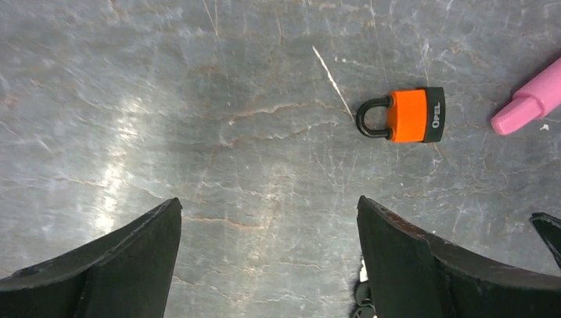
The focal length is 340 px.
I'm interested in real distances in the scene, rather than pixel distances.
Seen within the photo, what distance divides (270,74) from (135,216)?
14.8 cm

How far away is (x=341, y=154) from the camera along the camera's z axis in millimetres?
287

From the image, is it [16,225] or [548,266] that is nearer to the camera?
[16,225]

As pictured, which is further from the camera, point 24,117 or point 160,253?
point 24,117

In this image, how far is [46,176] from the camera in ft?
0.76

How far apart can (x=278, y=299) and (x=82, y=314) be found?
247 millimetres

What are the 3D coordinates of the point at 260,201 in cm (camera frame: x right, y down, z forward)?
(-1.6, 3.5, 27.6)

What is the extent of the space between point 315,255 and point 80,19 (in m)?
0.25

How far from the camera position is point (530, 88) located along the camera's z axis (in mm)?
301

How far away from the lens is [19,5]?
21.3 cm

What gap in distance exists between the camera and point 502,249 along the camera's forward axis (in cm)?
35.2

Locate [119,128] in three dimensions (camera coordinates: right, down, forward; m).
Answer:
(-0.115, -0.022, 0.240)

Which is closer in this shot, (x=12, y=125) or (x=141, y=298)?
(x=141, y=298)

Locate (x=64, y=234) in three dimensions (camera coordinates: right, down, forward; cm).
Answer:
(-15.7, 5.5, 24.1)

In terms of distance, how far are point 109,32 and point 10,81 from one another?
7.1cm

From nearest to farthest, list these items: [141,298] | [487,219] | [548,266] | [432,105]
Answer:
[141,298]
[432,105]
[487,219]
[548,266]

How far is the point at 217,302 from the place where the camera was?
0.28m

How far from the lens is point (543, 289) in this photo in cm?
4.7

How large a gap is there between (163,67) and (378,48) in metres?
0.17

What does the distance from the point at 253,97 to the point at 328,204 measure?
11.0 cm

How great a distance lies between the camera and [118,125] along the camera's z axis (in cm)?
23.9

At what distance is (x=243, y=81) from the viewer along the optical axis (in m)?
0.26

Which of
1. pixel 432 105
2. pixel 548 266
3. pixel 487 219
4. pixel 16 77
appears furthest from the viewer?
pixel 548 266
